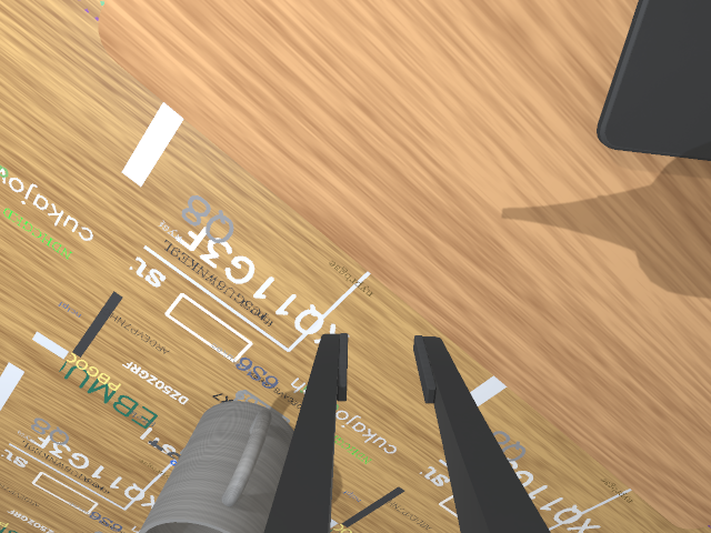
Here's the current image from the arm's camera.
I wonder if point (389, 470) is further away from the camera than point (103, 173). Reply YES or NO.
YES

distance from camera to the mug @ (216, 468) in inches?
12.1in

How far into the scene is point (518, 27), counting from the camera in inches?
8.8in

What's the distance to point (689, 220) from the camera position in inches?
10.1in

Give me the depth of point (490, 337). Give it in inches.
12.1in

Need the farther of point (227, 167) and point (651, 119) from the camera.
point (227, 167)

